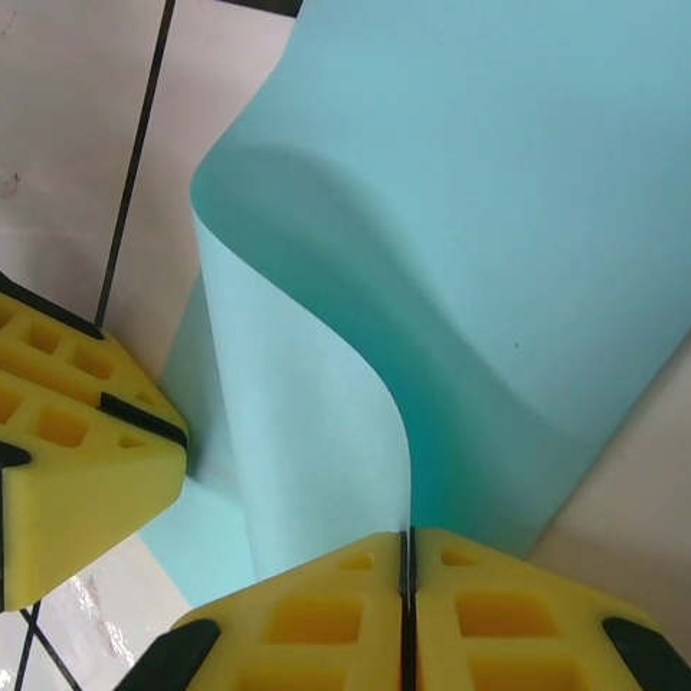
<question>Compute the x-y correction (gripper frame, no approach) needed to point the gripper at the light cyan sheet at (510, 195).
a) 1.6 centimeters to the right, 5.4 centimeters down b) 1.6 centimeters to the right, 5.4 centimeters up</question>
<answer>b</answer>
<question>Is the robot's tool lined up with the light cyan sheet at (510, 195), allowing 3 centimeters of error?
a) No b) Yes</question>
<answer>a</answer>
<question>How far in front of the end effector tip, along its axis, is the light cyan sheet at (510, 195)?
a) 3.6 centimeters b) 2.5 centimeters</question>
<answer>b</answer>
